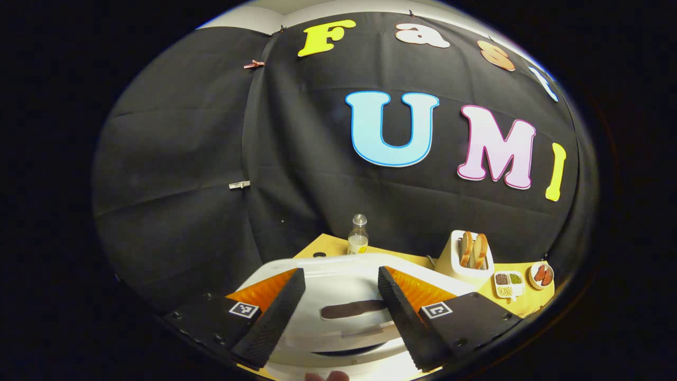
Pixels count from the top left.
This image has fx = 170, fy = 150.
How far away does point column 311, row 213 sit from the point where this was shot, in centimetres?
It's about 74.8 cm away.
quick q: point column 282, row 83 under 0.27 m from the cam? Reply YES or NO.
NO.
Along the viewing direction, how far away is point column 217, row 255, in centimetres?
Roughly 65.1 cm.
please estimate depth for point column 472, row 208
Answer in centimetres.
Roughly 46.5 cm.
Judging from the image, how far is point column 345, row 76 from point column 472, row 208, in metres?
It comes to 0.722 m.
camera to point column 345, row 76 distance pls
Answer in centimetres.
The camera is 50.5 cm from point column 345, row 76.
